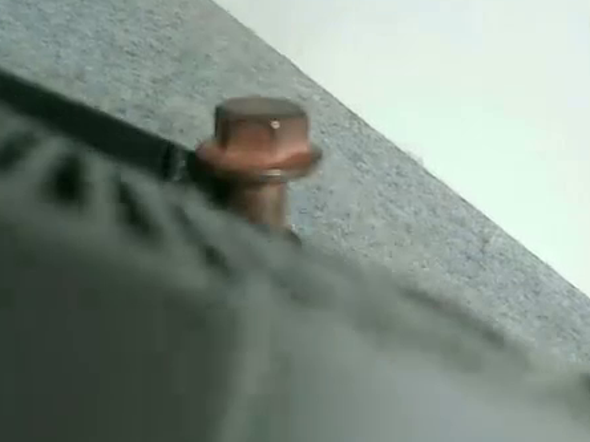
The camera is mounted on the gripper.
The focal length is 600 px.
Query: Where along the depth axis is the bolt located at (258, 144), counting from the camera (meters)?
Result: Roughly 0.093m.
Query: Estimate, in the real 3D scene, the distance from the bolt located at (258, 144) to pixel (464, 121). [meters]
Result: Roughly 0.384m.
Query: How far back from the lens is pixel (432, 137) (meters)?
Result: Roughly 0.464m.
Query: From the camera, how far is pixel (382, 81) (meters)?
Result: Roughly 0.474m.
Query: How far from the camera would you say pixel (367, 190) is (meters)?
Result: Roughly 0.404m.
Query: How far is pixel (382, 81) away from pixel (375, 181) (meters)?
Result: Roughly 0.100m.
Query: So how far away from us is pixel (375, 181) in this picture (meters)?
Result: Roughly 0.420m.
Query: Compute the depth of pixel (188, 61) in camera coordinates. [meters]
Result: Roughly 0.425m.
